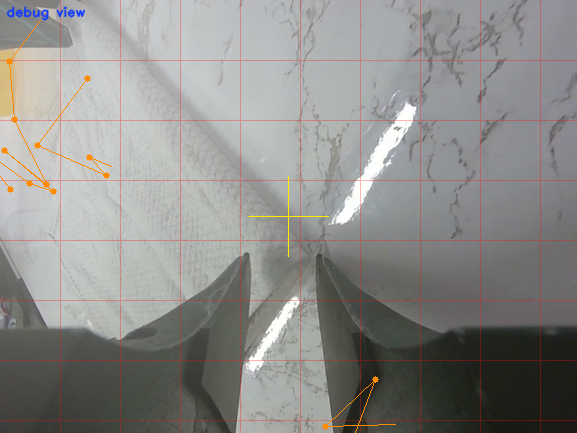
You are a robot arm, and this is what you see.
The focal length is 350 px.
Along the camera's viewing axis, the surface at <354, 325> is 79 millimeters out.
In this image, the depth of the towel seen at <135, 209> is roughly 231 millimeters.
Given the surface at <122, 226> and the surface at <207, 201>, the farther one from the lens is the surface at <122, 226>.
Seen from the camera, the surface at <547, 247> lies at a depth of 101 millimeters.
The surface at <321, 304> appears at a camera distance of 140 millimeters.
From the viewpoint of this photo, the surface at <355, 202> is 137 millimeters away.
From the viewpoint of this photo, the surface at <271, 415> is 195 millimeters away.
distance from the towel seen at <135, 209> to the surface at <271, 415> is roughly 152 millimeters
